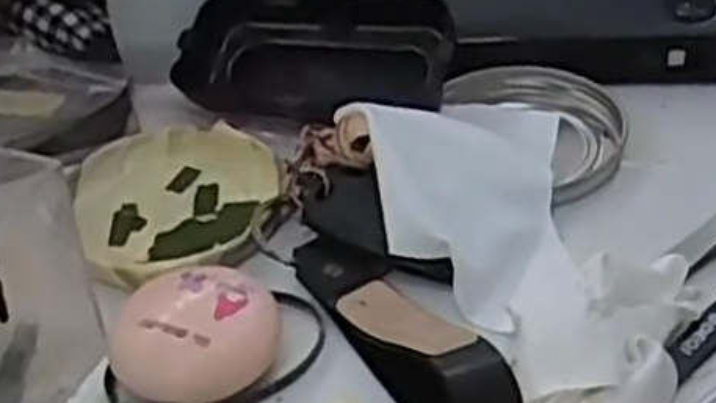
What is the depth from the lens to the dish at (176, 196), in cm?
38.0
